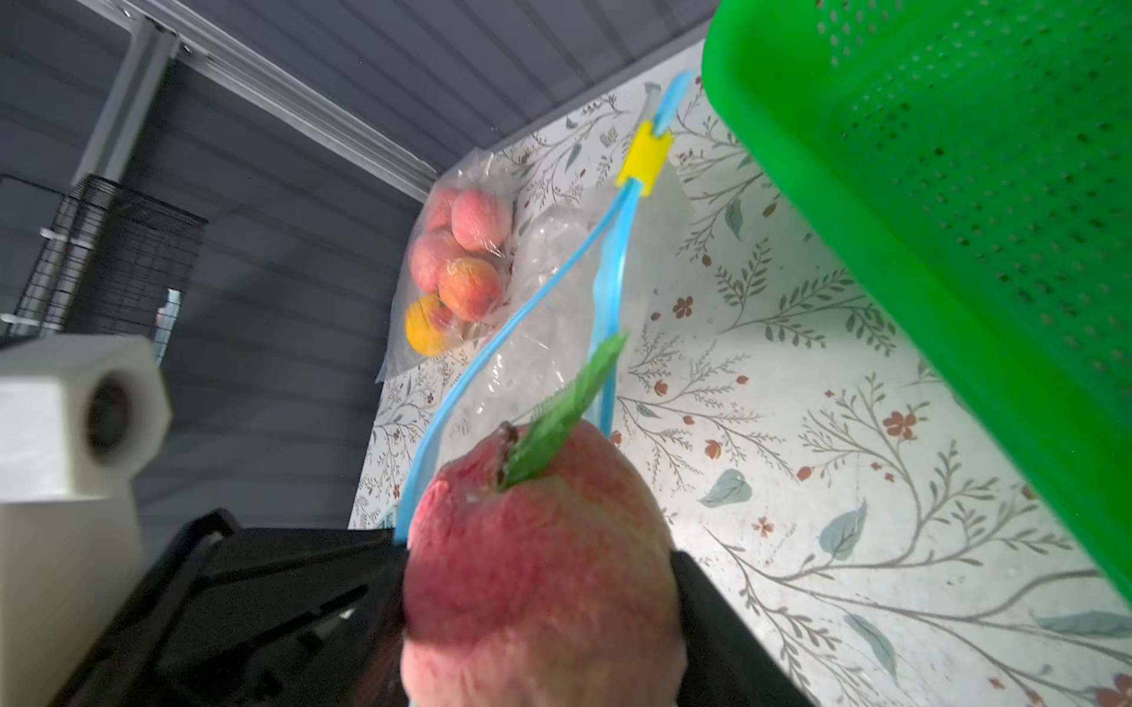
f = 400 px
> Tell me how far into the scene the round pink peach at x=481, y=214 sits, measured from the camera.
0.44 metres.
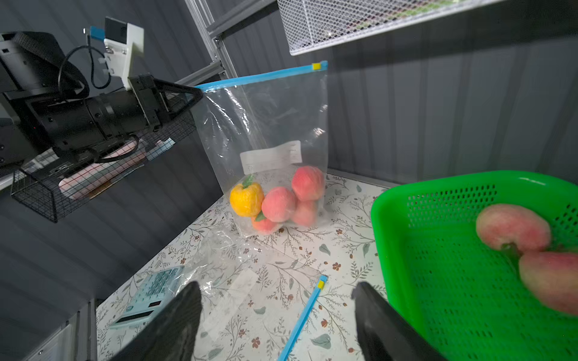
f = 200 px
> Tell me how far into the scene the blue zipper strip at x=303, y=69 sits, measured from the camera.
0.31 metres.
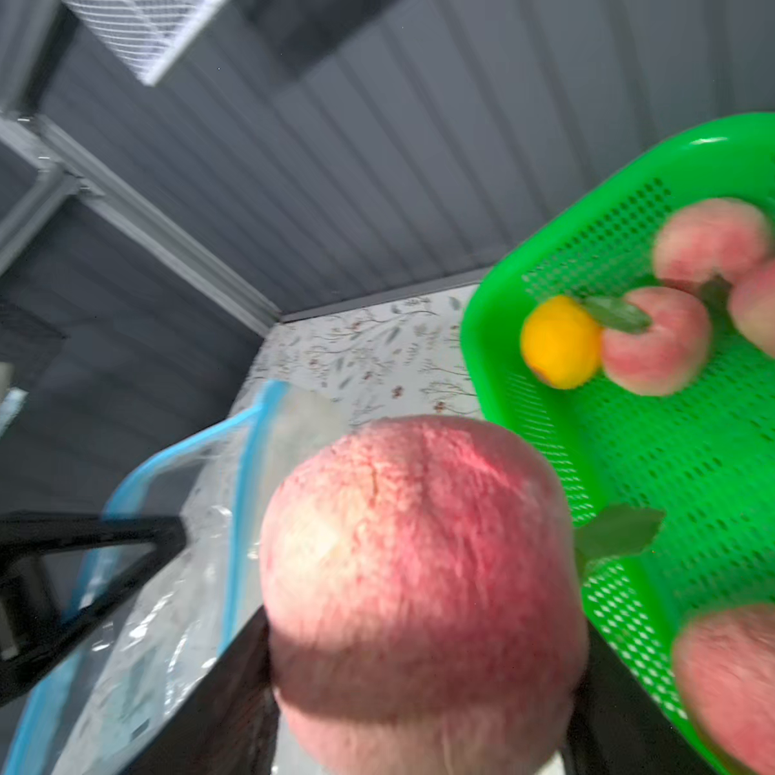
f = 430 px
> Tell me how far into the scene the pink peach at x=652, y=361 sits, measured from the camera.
0.30 metres.
